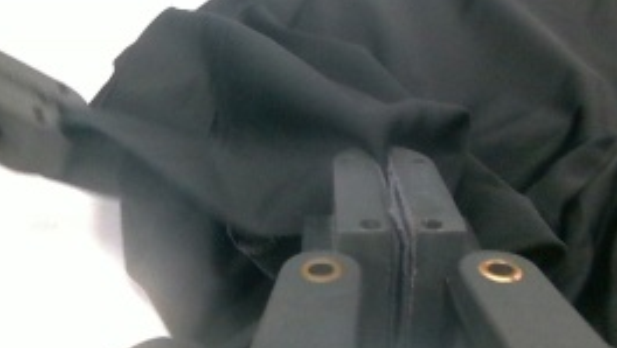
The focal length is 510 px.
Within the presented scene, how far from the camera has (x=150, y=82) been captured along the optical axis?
0.566ft

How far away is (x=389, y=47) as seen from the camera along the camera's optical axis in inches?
8.07

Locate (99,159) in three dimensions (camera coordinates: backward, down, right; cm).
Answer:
(-15.1, -0.4, -6.1)

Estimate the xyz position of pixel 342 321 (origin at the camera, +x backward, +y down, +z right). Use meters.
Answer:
(-0.061, 0.018, 0.004)

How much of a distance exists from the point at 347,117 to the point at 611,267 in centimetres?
8.2

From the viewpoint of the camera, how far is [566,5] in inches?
8.01

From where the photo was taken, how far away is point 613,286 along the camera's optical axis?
0.13 metres

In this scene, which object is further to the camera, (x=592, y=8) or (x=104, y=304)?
(x=592, y=8)

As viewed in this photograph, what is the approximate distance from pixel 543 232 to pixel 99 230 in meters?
0.14

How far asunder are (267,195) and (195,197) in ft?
0.07

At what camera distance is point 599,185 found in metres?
0.14

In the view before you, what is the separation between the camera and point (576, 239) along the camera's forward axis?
128 millimetres

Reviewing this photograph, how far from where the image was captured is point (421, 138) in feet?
0.45

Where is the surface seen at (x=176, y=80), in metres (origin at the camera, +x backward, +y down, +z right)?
(-0.172, -0.032, -0.044)

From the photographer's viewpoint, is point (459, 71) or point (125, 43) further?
point (125, 43)

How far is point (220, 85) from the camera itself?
0.17m

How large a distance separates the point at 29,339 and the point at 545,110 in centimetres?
18.1

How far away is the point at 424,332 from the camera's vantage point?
8.4 centimetres

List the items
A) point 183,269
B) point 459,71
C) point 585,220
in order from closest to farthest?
point 585,220
point 183,269
point 459,71

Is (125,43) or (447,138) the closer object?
(447,138)

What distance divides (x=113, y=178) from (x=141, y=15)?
0.376 ft

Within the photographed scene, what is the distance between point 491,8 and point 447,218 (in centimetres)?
15.5

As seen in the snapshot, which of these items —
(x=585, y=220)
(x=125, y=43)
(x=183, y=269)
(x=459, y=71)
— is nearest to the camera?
(x=585, y=220)
